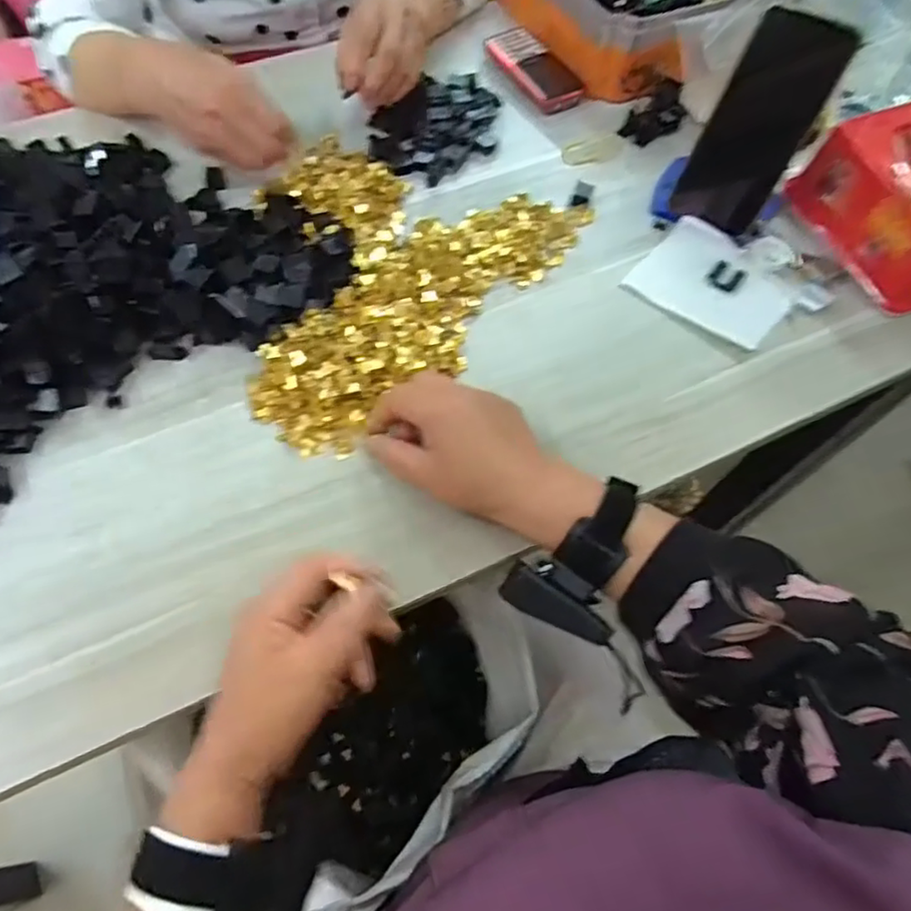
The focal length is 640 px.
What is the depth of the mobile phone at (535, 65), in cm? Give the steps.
Edge pixels: (498, 33), (573, 107)
Actual size across the line of sight ≈ 11.0 cm
Size in the image = √((573 − 498)² + (107 − 33)²) = 105 px
Distance from the camera = focal length × actual size ÷ size in the image = 640 × 11.0 ÷ 105 = 67.0 cm
